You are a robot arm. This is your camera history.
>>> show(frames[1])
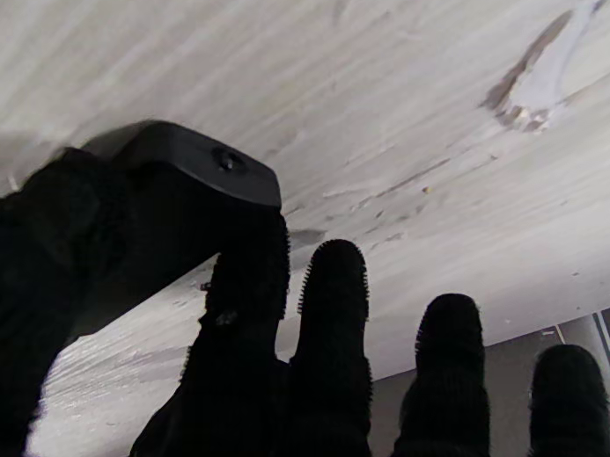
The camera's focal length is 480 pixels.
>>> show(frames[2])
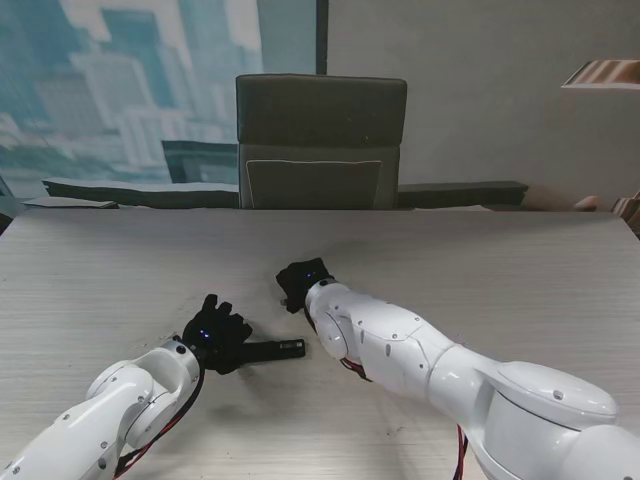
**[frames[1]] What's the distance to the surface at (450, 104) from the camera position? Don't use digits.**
One hundred thirteen millimetres

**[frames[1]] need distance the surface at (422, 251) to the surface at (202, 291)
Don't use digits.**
Eighty-eight millimetres

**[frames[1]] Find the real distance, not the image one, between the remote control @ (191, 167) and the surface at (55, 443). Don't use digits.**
Four hundred twenty-five millimetres

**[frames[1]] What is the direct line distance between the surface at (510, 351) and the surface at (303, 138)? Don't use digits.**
Four hundred thirty-six millimetres

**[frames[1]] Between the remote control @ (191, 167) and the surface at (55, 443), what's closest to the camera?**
The remote control @ (191, 167)

